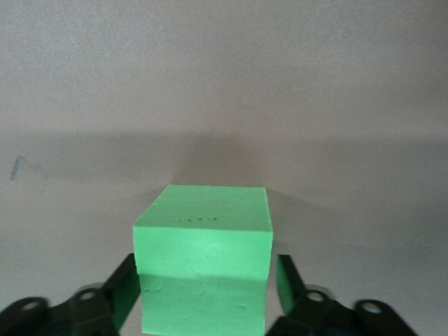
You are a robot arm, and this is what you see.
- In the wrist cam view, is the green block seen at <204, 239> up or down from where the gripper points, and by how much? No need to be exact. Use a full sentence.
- The TCP, moving up or down in the tool frame to center on the green block seen at <204, 239>, needs to go 4 centimeters up.
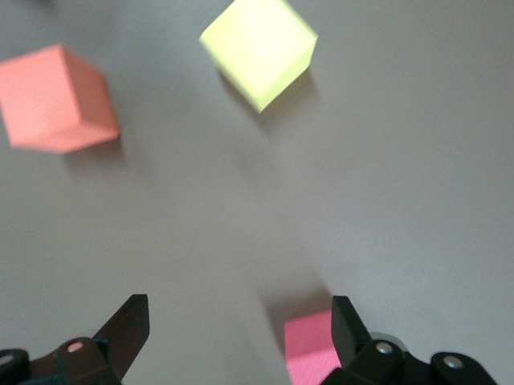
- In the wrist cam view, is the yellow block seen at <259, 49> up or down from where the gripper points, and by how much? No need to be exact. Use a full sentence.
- The TCP, moving up or down in the tool frame to center on the yellow block seen at <259, 49>, needs to go 16 centimeters up.
